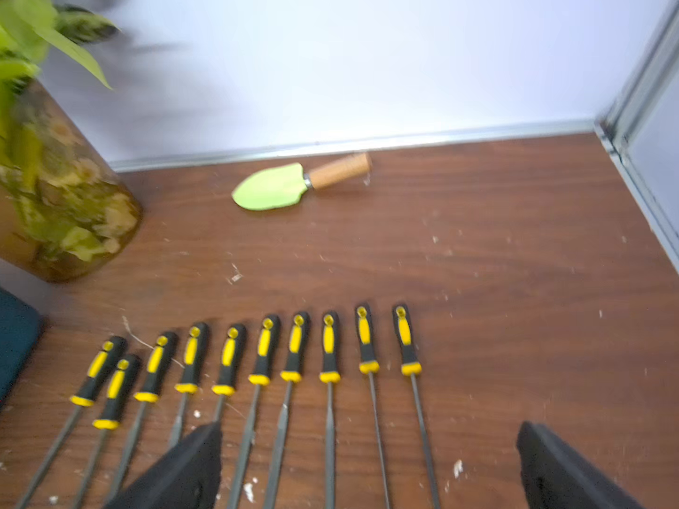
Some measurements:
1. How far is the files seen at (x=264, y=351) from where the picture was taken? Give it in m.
0.307
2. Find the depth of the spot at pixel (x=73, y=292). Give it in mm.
423
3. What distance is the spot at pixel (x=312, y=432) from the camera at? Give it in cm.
26.9
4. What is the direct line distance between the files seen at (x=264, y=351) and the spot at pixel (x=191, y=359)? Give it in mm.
75
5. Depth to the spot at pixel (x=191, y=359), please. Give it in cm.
31.7
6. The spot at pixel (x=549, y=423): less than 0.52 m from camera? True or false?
true
